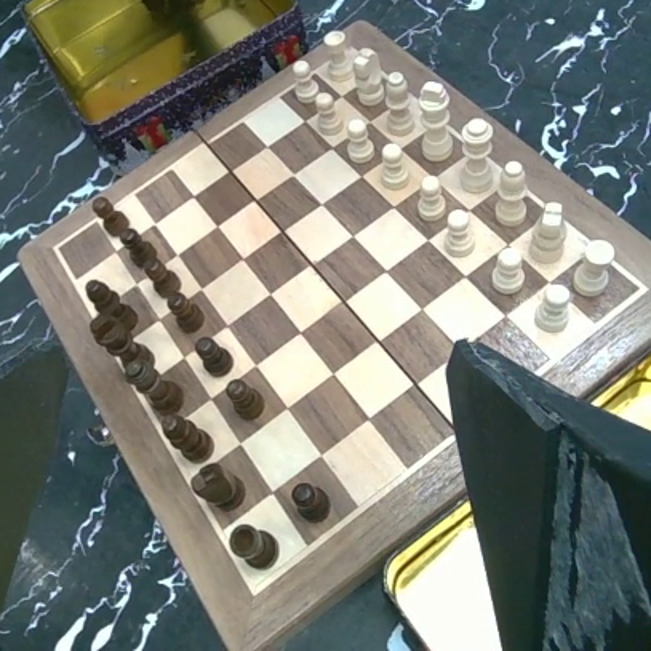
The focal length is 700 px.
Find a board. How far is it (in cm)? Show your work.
Position in the image: (349, 434)
Endpoints: (126, 461), (348, 307)
Span in the image = √((348 − 126)² + (461 − 307)²) = 270 px
Physical span ≈ 14.3 cm
Depth = focal length × physical span ÷ span in the image = 700 × 14.3 ÷ 270 = 37.1 cm
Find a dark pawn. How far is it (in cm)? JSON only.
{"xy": [250, 539], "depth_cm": 30.3}
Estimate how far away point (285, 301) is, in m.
0.387
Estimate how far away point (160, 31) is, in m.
0.529
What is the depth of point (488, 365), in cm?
12.4
